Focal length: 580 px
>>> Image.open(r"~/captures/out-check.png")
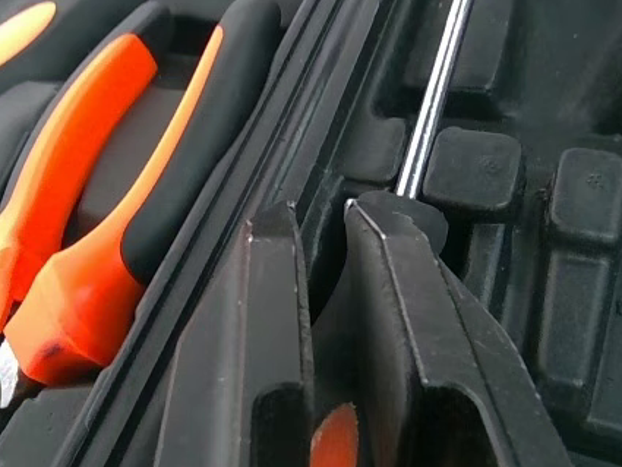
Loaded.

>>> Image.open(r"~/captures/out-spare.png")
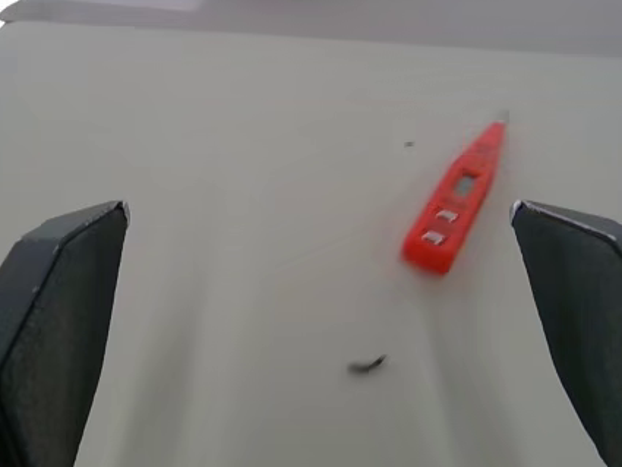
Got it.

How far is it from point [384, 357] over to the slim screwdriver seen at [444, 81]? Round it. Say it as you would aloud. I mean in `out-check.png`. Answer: eight centimetres
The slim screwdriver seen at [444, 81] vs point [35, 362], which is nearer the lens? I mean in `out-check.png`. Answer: point [35, 362]
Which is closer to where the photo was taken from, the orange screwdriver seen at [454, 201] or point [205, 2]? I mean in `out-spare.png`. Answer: the orange screwdriver seen at [454, 201]
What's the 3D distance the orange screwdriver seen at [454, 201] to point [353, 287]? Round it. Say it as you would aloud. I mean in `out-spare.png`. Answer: five centimetres
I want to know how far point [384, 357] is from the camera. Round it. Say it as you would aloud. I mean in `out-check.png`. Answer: seven centimetres
